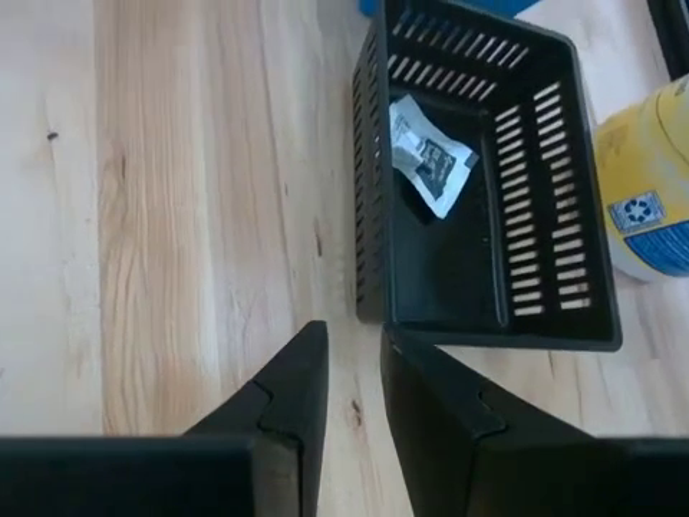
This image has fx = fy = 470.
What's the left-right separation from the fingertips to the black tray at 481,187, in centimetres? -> Right: 8.3 centimetres.
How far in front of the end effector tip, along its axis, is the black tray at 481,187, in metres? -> 0.159 metres.
